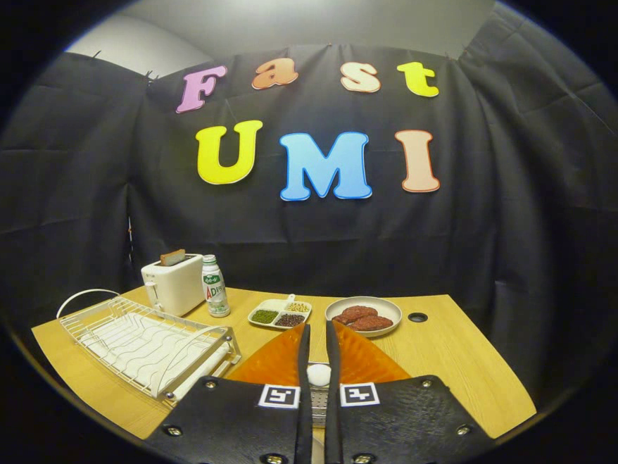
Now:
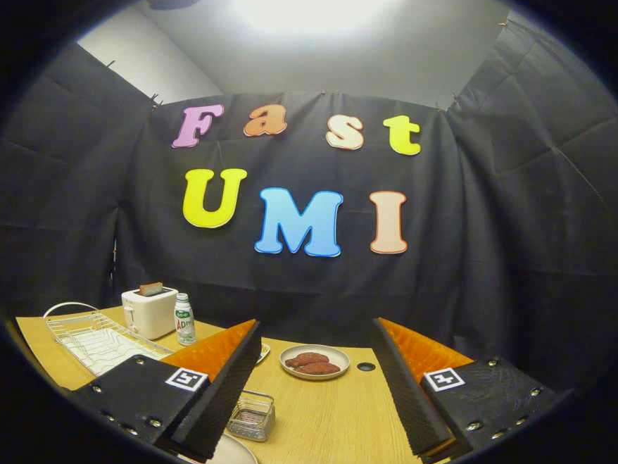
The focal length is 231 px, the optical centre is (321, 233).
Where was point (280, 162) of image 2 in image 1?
[296, 110]
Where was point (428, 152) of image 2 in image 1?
[447, 94]
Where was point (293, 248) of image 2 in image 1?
[321, 193]
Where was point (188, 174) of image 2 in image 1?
[199, 134]
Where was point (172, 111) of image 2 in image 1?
[171, 81]
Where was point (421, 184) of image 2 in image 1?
[445, 124]
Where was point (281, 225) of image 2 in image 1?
[307, 170]
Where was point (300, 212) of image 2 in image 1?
[324, 154]
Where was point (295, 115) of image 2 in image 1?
[304, 65]
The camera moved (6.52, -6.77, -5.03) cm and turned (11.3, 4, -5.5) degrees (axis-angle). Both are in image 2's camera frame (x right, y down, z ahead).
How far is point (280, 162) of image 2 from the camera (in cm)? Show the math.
Match in image 1: (296, 110)
Lens distortion: too large to triangulate
Depth: about 96.5 cm
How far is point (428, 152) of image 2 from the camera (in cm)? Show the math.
Match in image 1: (447, 94)
Lens distortion: too large to triangulate
Depth: about 96.5 cm
